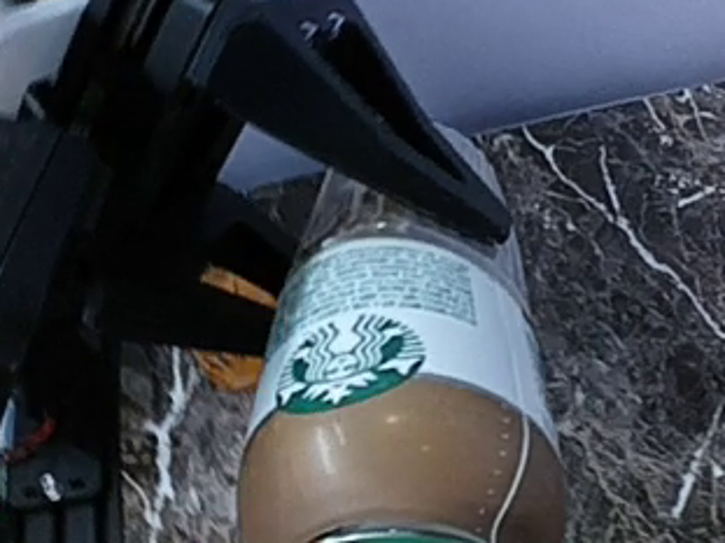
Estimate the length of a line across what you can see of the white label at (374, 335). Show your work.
Actual size: about 4.6 cm
Edge pixels: (274, 332), (535, 342)
Size in pixels = sqrt((535 - 274)^2 + (342 - 332)^2) = 261 px
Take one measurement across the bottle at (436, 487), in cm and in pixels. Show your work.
Actual size: about 4.9 cm
Edge pixels: (238, 484), (562, 489)
Size in pixels = sqrt((562 - 238)^2 + (489 - 484)^2) = 324 px
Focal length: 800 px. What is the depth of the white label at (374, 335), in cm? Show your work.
Depth = focal length * actual size / size in pixels = 800 * 4.6 / 261 = 14.1 cm
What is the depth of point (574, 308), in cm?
53.7
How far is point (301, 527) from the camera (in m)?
0.103
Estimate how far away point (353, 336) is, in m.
0.126
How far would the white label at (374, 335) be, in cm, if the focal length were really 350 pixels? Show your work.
Depth = focal length * actual size / size in pixels = 350 * 4.6 / 261 = 6.2 cm
